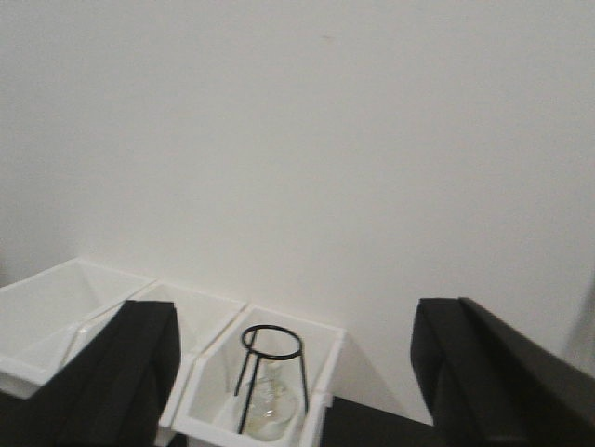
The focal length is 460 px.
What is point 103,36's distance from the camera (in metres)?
0.71

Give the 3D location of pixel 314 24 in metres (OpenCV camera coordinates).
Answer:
(0.025, -0.254, 0.631)

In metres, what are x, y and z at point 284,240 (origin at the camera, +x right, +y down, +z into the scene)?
(-0.019, 0.047, 0.701)

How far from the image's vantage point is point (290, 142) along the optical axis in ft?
2.20

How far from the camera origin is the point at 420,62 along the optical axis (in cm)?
60.9

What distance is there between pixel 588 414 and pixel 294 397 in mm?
602

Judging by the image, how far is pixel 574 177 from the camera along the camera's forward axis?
59.1 centimetres

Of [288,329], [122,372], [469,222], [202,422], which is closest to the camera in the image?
[122,372]

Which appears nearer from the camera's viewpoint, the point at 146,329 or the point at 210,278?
the point at 146,329

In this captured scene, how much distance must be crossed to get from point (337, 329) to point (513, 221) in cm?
29.4

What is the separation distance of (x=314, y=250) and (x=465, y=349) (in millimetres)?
599

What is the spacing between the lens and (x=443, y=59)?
23.67 inches

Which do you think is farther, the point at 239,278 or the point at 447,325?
the point at 239,278

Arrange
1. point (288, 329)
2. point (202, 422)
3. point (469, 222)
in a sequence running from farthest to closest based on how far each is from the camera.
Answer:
point (288, 329), point (469, 222), point (202, 422)

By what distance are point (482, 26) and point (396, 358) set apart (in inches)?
18.69

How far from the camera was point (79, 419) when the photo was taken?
72 millimetres

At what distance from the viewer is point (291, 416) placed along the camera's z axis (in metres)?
0.62

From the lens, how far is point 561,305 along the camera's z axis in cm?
62.0

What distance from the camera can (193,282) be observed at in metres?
0.75

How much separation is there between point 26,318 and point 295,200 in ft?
1.44

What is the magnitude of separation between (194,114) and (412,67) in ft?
1.06

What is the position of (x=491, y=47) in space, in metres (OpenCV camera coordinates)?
(0.247, -0.206, 0.586)
